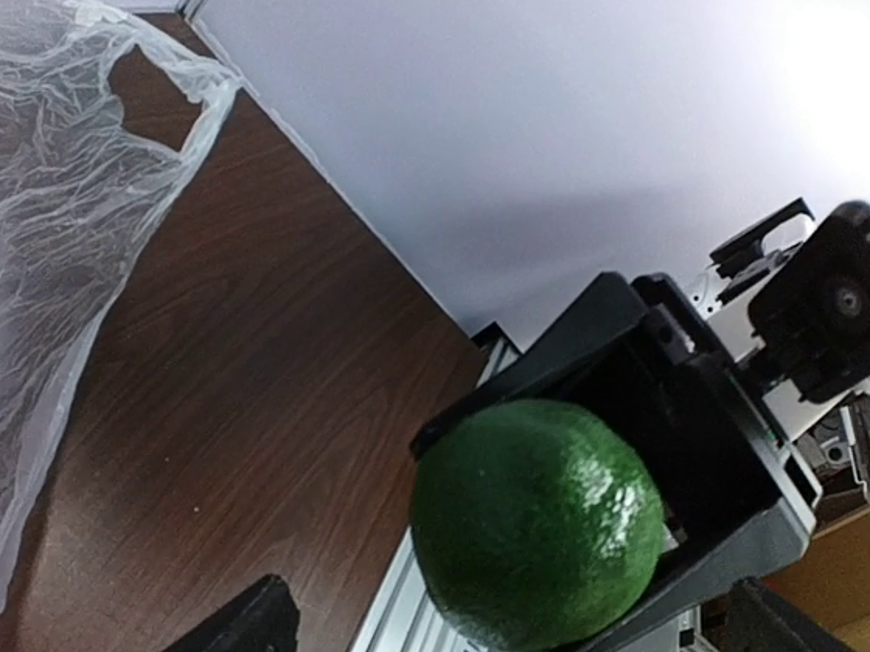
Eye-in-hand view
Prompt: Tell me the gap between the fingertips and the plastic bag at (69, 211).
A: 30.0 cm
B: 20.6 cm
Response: A

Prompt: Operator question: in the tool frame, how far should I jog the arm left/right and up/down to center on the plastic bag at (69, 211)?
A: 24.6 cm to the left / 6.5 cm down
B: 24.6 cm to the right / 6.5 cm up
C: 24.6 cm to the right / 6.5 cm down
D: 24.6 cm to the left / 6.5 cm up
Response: D

